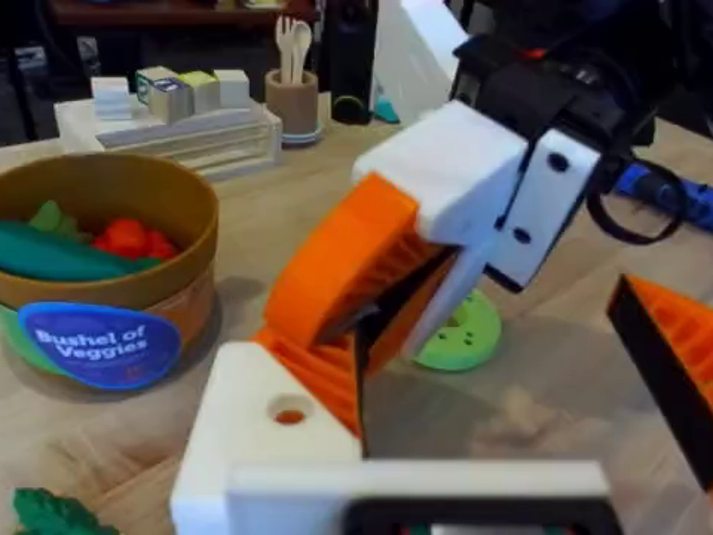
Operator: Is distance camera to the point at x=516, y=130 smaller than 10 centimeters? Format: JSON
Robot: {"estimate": false}
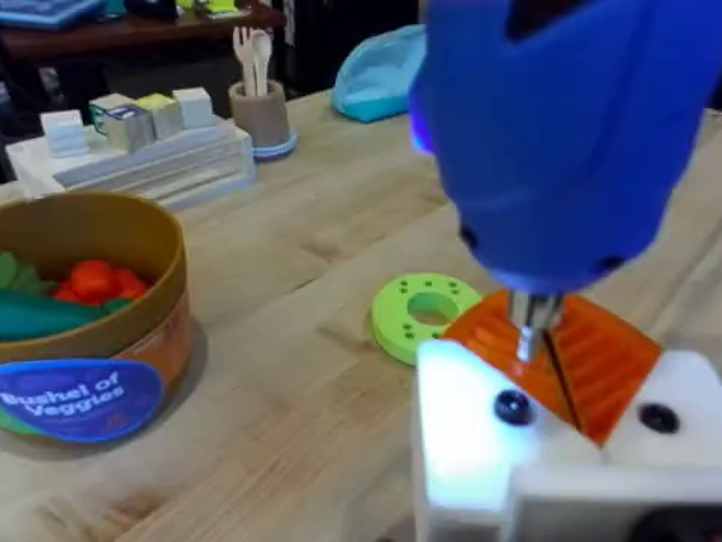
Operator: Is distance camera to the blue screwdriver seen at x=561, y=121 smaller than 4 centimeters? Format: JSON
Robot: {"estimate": false}
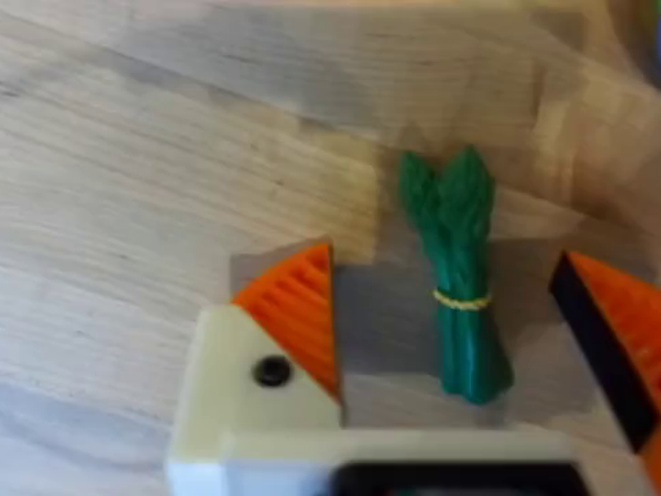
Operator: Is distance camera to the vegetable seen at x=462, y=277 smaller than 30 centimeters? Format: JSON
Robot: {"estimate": true}
